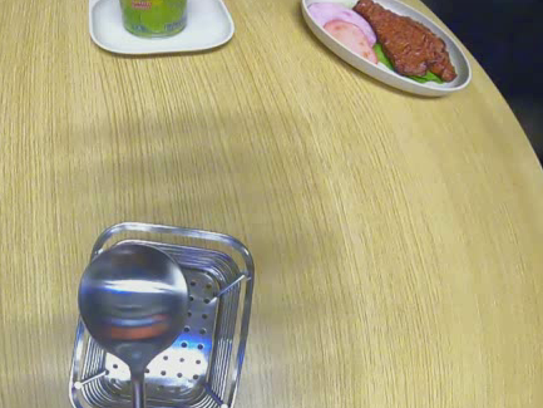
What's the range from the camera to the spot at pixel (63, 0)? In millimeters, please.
384 millimeters
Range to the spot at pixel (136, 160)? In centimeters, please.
29.9 centimeters
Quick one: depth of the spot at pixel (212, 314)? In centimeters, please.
25.7 centimeters
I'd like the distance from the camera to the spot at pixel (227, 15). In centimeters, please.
37.9 centimeters
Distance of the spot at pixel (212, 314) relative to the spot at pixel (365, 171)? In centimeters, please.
18.3 centimeters
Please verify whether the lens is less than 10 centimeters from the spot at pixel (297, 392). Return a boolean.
False
